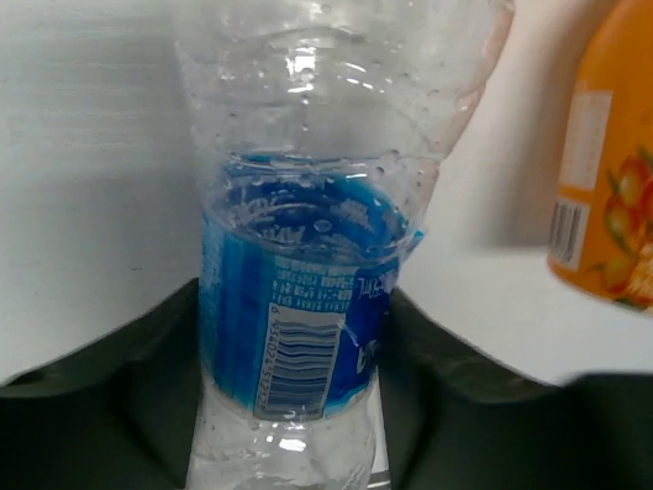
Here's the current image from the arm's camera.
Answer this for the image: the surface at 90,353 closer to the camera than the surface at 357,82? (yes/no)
Yes

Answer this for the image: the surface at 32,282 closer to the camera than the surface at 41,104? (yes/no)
No

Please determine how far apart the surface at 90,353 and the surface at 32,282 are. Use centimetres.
8.0

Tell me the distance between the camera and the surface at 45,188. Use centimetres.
13.5

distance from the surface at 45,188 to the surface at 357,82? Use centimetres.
9.5

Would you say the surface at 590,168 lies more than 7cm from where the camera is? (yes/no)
Yes

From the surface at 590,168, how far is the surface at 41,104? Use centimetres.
15.0

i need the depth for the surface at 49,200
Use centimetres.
13.7

